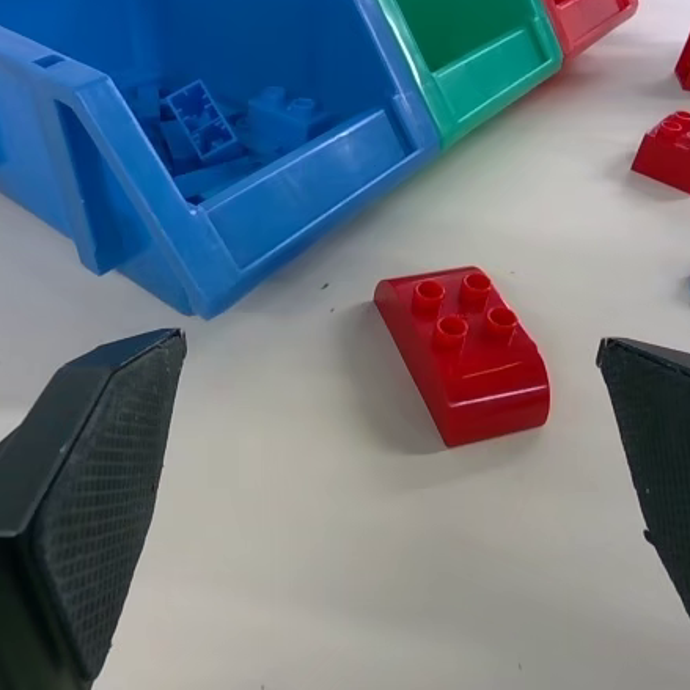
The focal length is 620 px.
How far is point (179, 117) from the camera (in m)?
0.247
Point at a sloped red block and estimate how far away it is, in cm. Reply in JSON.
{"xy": [464, 351], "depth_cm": 17.5}
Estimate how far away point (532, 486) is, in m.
0.160
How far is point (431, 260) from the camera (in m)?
0.229
